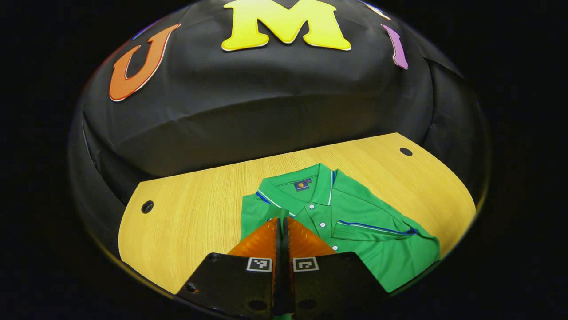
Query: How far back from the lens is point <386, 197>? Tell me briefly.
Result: 22.3 cm from the camera.
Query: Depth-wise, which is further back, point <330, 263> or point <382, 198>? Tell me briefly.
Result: point <382, 198>
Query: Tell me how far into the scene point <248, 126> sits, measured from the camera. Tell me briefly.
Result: About 33.1 cm.
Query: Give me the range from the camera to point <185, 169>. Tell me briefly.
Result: Maybe 35.8 cm.
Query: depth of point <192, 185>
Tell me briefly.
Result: 30.2 cm from the camera.
